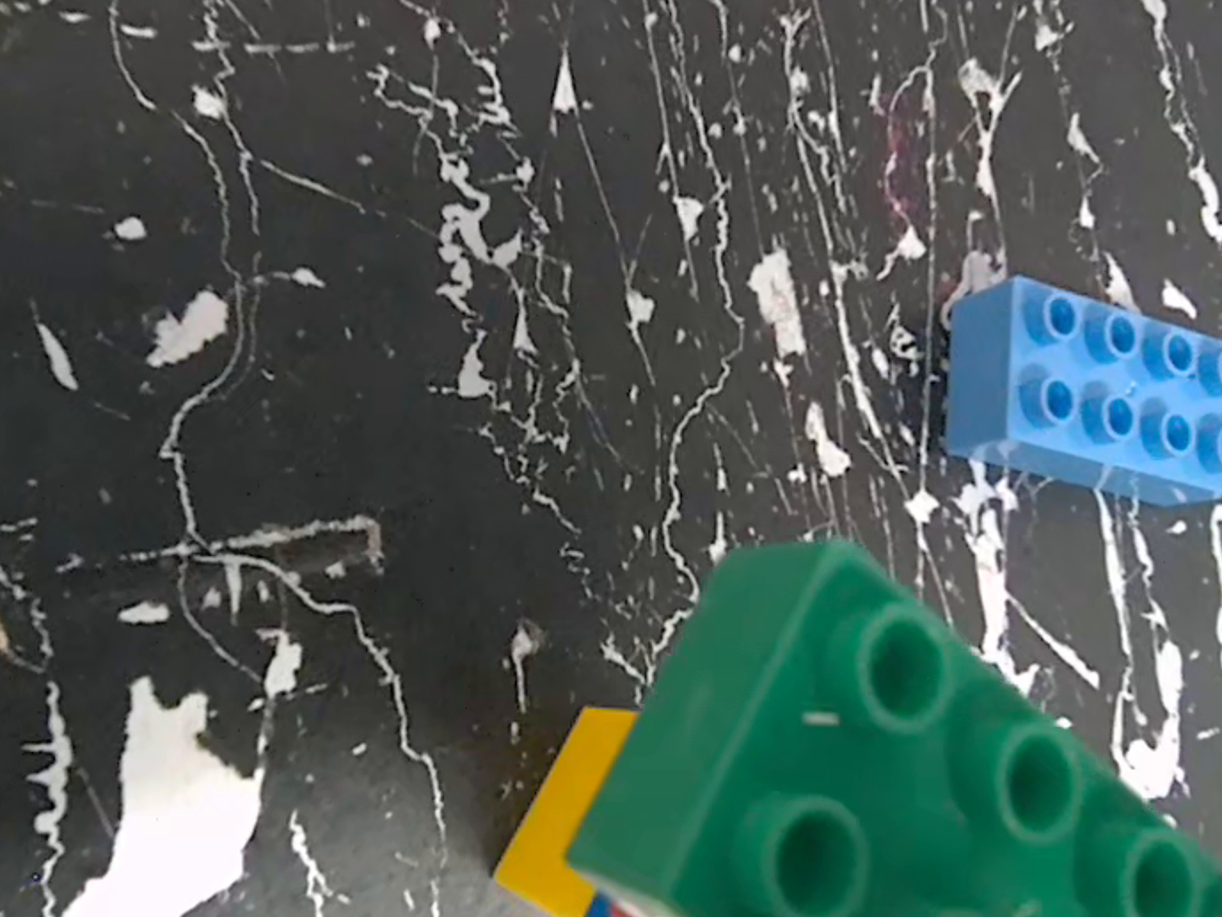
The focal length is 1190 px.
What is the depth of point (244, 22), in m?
0.201
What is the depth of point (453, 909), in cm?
19.7
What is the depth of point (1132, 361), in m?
0.249
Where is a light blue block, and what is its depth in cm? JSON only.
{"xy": [1098, 398], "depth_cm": 23.9}
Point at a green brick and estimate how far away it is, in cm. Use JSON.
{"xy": [849, 805], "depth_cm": 9.3}
